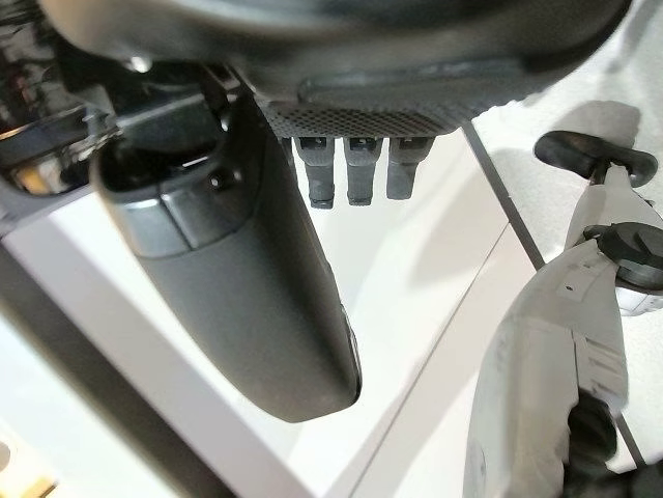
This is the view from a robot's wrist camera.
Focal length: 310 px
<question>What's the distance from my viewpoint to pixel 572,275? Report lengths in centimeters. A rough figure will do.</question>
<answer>roughly 28cm</answer>
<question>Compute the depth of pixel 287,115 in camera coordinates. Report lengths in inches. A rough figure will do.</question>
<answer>roughly 3in</answer>
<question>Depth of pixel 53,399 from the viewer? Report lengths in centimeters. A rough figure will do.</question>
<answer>roughly 23cm</answer>
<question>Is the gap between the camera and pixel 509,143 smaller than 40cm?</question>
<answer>no</answer>
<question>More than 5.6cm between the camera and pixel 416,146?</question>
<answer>yes</answer>
